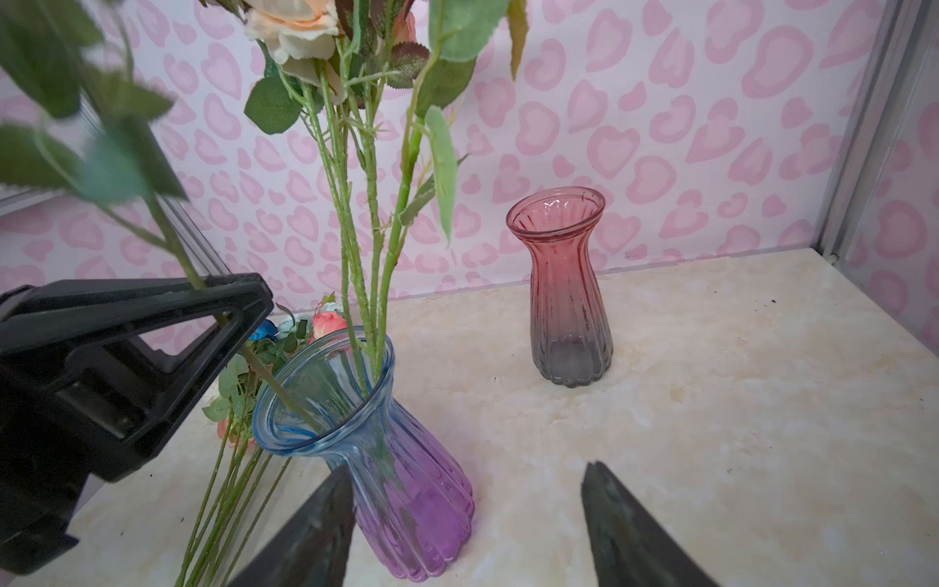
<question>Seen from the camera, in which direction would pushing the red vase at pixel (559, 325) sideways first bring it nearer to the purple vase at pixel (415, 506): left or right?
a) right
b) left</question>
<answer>b)</answer>
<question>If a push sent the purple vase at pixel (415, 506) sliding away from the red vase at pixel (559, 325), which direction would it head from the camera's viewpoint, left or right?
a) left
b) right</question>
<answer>a)</answer>
